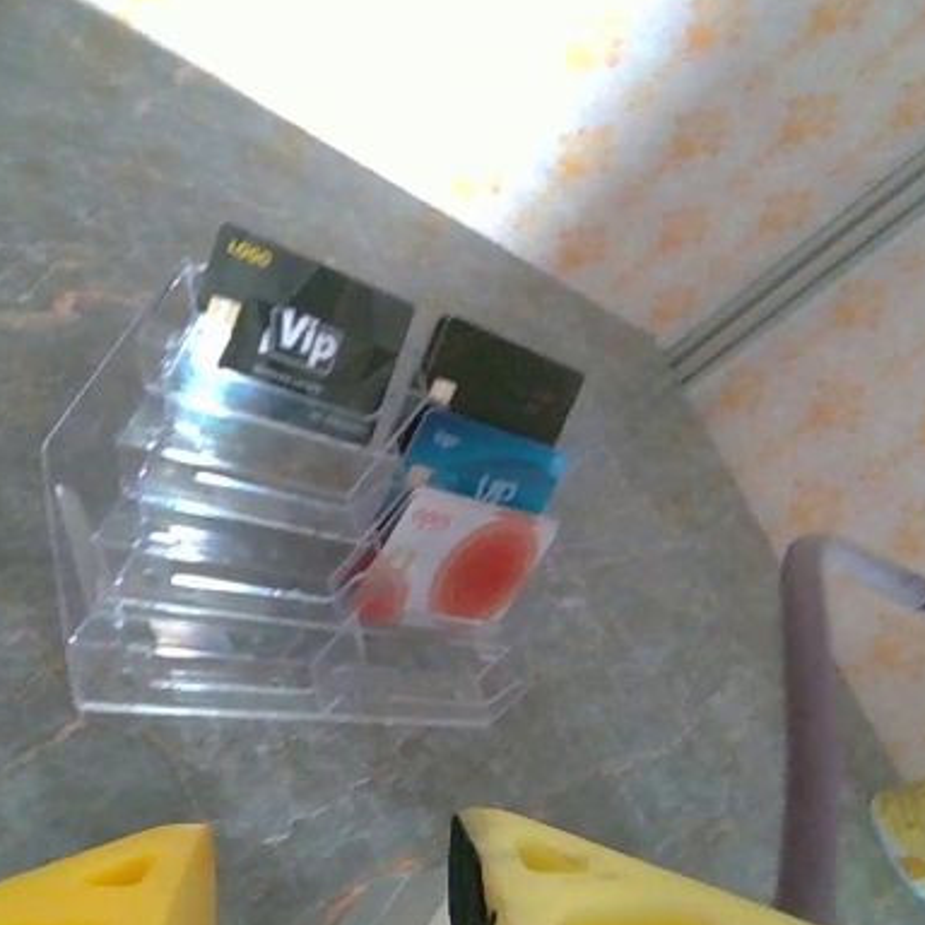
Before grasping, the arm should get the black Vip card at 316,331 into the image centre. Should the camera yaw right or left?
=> left
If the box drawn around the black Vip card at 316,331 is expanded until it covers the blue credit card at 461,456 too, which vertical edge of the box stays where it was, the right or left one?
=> left
